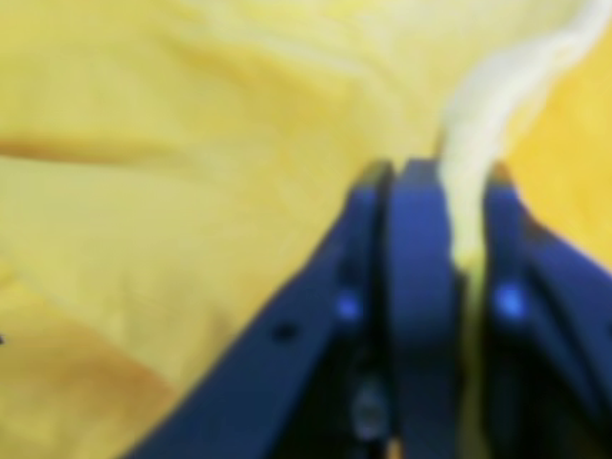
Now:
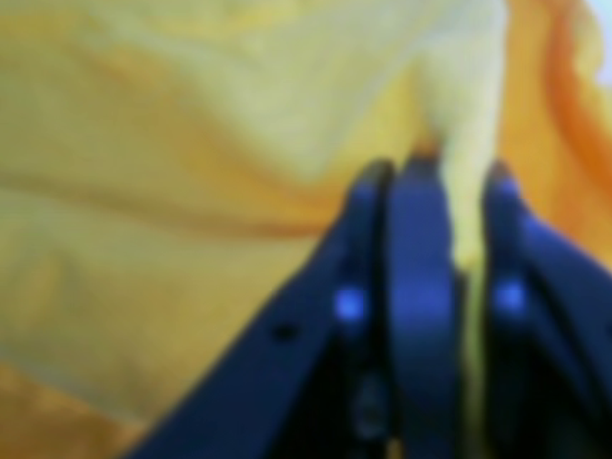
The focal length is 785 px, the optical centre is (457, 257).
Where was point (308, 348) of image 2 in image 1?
on the gripper
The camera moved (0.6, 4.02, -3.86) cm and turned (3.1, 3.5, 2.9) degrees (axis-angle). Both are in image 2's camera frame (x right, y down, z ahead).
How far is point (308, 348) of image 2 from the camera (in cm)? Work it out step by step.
In image 1: it moves with the camera, so can't triangulate
Estimated depth ≈ 8.1 cm
